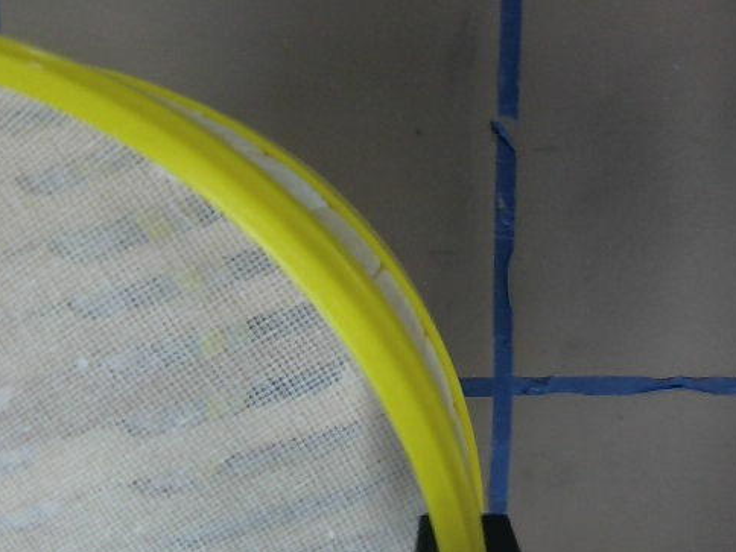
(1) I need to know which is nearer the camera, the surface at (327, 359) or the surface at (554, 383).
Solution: surface at (327, 359)
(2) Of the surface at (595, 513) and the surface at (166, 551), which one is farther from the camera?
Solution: surface at (595, 513)
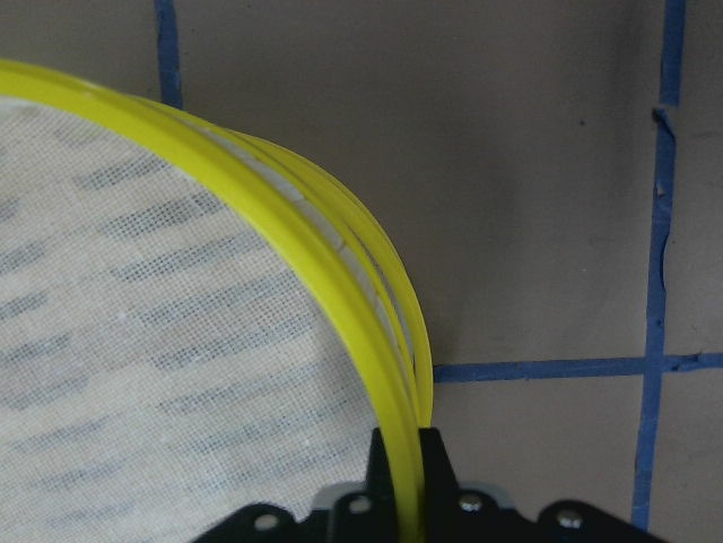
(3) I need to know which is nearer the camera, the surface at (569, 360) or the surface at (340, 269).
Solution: surface at (340, 269)
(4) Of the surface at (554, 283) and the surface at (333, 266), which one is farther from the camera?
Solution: surface at (554, 283)
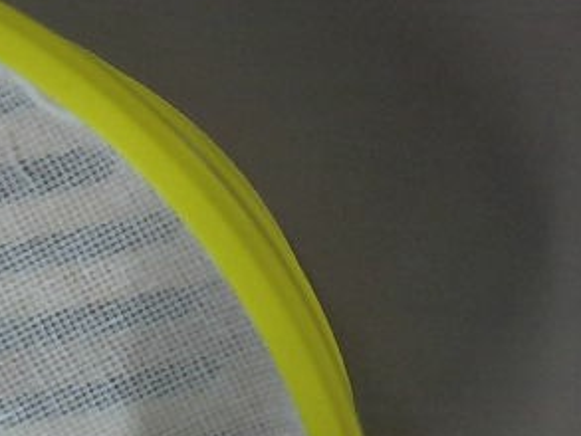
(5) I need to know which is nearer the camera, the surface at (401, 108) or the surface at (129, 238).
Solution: surface at (129, 238)
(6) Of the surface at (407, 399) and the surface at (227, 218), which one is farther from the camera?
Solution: surface at (407, 399)
